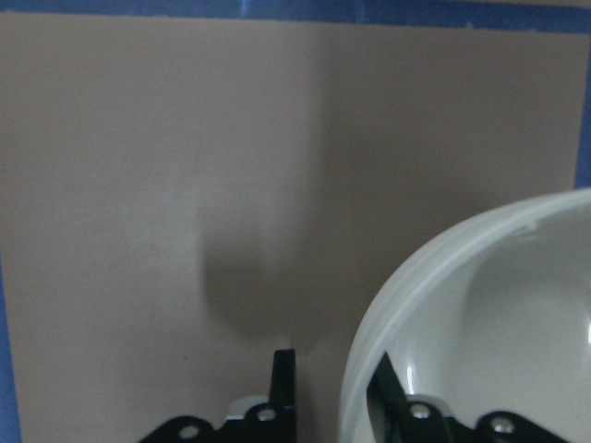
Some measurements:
Question: What distance is the surface at column 18, row 377 from the camera at?
Answer: approx. 174 mm

Question: Do you have the bowl in sight?
Answer: yes

Question: please estimate depth for the surface at column 564, row 388
Answer: approx. 176 mm

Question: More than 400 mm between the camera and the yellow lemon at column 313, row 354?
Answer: This image doesn't seem to have a yellow lemon in it.

